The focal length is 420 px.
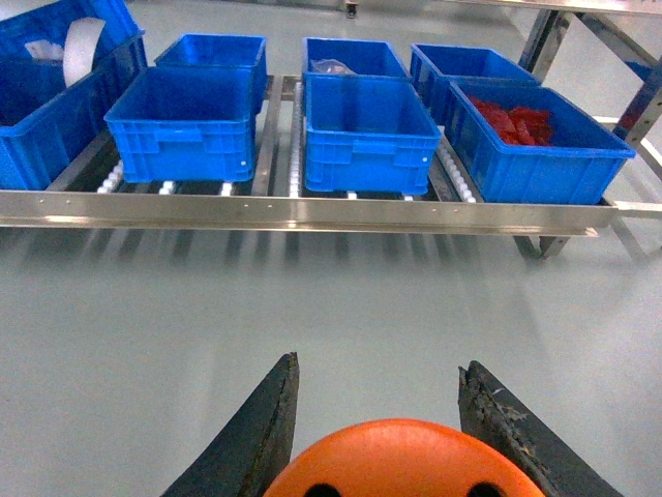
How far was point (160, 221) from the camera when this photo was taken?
1.013 meters

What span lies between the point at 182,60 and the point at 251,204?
927 millimetres

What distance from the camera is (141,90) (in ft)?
3.819

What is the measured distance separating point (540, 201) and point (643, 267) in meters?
0.647

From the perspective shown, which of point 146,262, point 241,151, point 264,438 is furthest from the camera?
point 146,262

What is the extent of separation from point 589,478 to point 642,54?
4.996 ft

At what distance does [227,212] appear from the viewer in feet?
3.311

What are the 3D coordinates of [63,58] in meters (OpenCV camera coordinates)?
(-0.831, -0.609, 1.255)

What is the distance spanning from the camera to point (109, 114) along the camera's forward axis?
94.9cm

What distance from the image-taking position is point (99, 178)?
1091mm

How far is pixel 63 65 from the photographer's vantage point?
1.217m

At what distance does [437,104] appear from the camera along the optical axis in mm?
1440

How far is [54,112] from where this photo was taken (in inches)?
38.89

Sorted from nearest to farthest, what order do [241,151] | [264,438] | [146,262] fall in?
1. [264,438]
2. [241,151]
3. [146,262]

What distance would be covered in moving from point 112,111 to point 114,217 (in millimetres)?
250

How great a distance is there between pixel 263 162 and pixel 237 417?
3.599ft

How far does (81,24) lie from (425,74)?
1.127 metres

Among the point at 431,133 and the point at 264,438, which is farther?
the point at 431,133

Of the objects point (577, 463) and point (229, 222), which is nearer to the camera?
point (577, 463)

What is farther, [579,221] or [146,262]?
[146,262]

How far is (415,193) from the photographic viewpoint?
1.086 m

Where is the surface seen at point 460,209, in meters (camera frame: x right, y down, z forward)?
(0.316, -0.123, 1.052)

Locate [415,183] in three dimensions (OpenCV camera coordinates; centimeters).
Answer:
(20.3, -19.1, 106.8)
